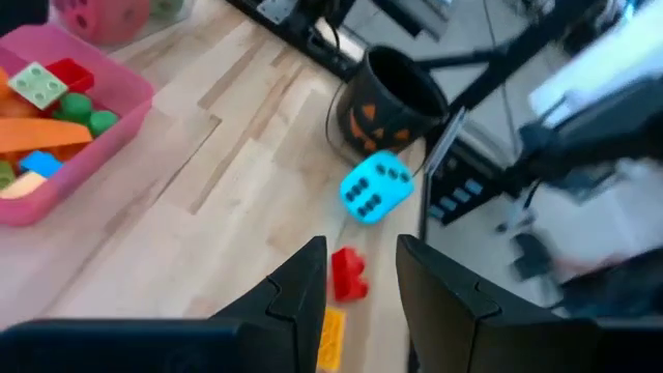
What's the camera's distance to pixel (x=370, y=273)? around 47cm
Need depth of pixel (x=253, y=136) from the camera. around 50cm
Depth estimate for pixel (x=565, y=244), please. around 277cm
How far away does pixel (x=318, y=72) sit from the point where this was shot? around 68cm
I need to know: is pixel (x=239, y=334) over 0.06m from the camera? no
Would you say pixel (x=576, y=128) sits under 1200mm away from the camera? no
